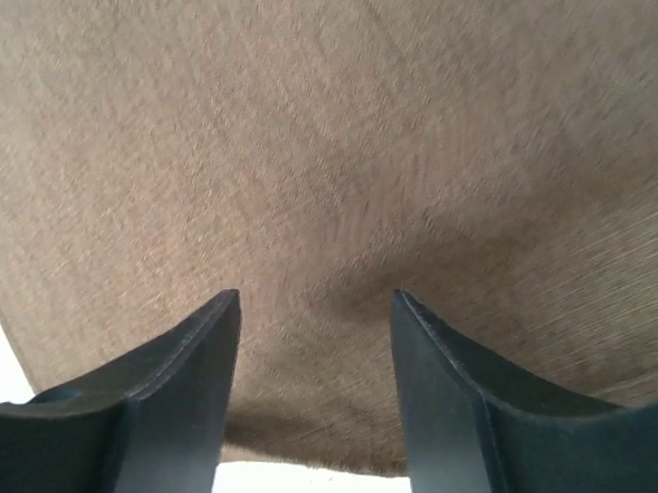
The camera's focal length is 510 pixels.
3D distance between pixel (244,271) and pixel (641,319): 13.8 centimeters
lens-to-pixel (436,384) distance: 9.5 centimeters
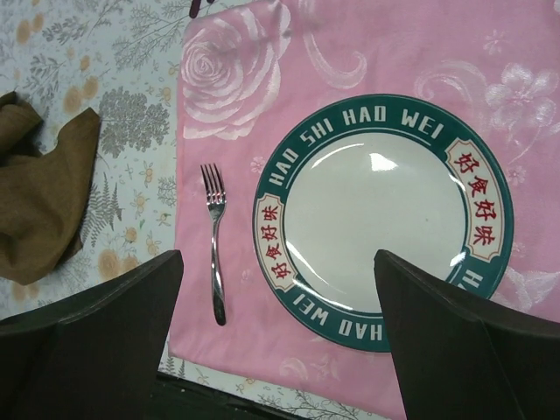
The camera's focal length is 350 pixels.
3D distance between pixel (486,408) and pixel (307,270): 23.2 centimeters
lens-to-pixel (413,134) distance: 26.2 centimeters
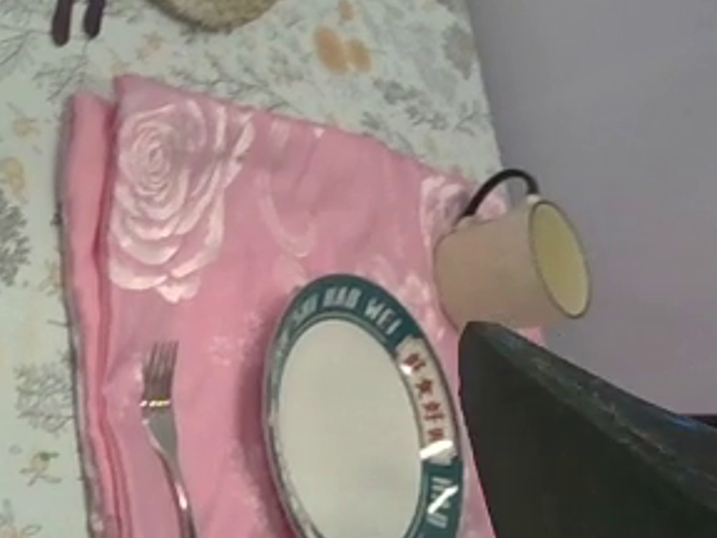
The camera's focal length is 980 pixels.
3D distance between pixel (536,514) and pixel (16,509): 35.3 centimeters
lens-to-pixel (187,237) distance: 55.3 centimeters
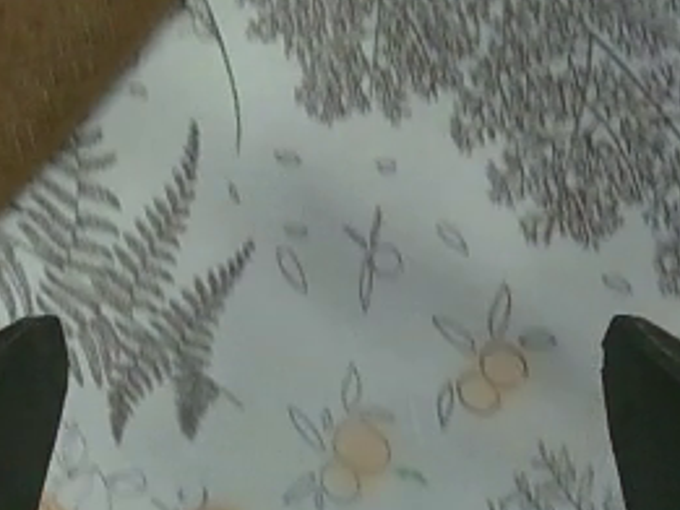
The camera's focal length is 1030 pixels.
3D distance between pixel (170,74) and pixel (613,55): 9.2 centimeters
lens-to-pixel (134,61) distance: 22.0 centimeters
